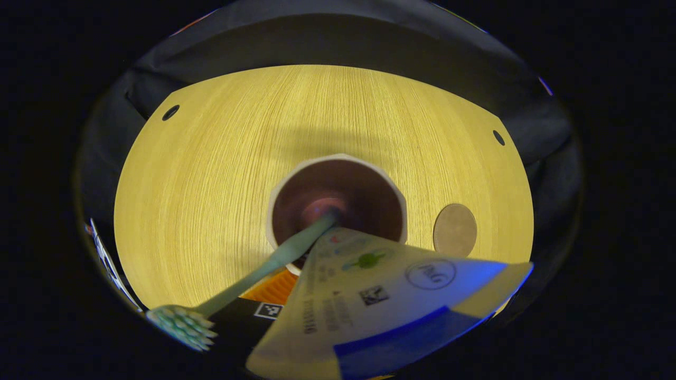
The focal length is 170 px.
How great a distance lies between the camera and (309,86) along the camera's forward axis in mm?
410

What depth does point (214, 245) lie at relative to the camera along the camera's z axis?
0.279m

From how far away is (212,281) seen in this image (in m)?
0.241

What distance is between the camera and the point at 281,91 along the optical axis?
40.5cm

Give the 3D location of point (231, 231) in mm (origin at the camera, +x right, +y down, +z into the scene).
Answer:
(-216, 89, 296)

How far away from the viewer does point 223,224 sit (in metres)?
0.296

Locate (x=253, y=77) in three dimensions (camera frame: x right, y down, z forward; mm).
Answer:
(-301, -483, 417)

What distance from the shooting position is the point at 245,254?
283mm

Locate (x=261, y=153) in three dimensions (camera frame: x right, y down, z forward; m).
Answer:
(-0.169, -0.105, 0.347)

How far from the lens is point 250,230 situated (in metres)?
0.299

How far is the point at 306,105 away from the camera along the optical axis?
1.300 feet

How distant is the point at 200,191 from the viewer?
0.309 meters
